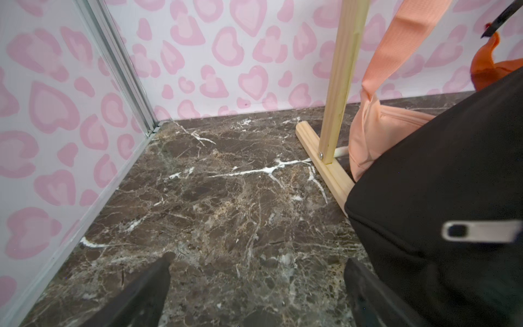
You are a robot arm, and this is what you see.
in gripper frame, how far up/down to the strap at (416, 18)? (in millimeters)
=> up by 119 mm
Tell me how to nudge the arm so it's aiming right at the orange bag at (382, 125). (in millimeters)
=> right by 151 mm; up by 27 mm
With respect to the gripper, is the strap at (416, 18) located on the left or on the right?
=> right
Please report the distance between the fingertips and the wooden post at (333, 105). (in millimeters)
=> about 198 mm
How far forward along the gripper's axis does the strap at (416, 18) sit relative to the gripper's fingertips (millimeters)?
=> about 118 mm
